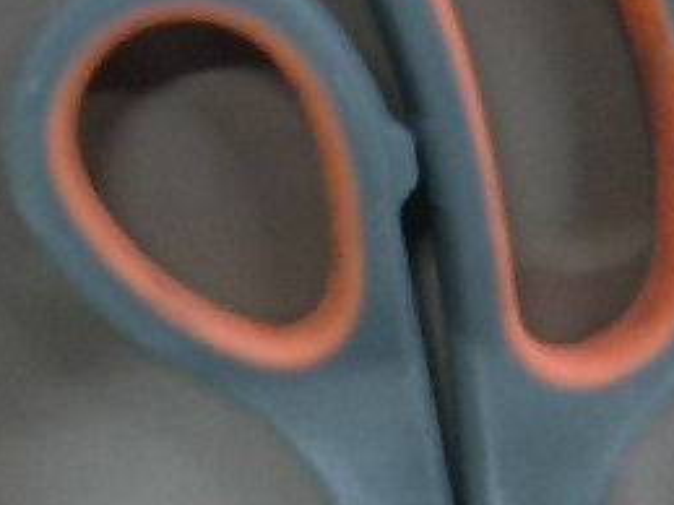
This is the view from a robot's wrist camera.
Query: The spot at pixel (x=428, y=436) is how far from the camera? I need it in centimeters. No need to be exact. Digits only.
Result: 14
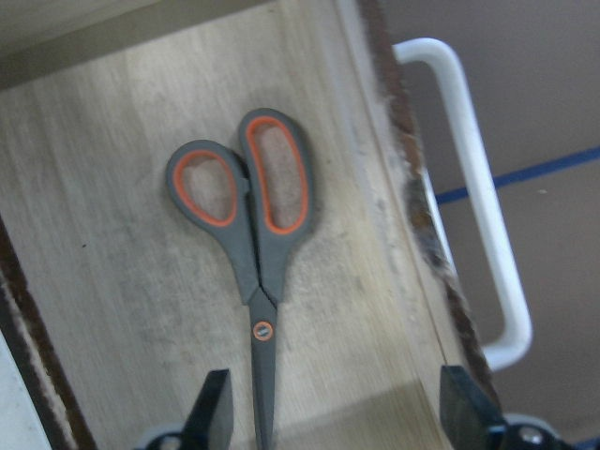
Query: The spot at pixel (x=473, y=185) is how far from the camera? I need it in centimeters. No need to be exact. Digits only.
Result: 21
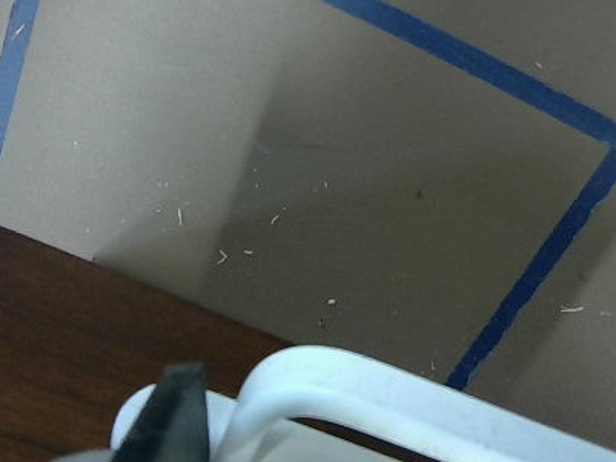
Query: The spot at pixel (x=329, y=131) is how far from the camera? I need it in centimeters. No need to be exact. Digits only.
Result: 29
